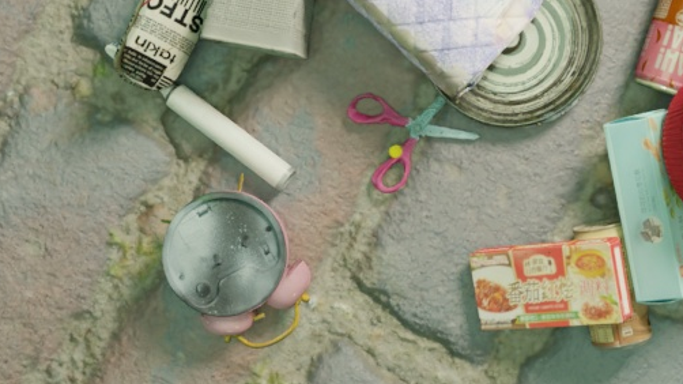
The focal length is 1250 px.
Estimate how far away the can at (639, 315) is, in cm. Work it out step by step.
Endpoints: (602, 225), (622, 347)
Actual size ≈ 11.8 cm
Apparent size = sqrt((622 - 602)^2 + (347 - 225)^2) = 124 px
Depth = focal length * actual size / apparent size = 1250 * 11.8 / 124 = 119.0 cm
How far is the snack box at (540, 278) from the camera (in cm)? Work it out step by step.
Endpoints: (474, 293), (628, 282)
Actual size ≈ 14.5 cm
Apparent size = sqrt((628 - 474)^2 + (293 - 282)^2) = 154 px
Depth = focal length * actual size / apparent size = 1250 * 14.5 / 154 = 117.7 cm
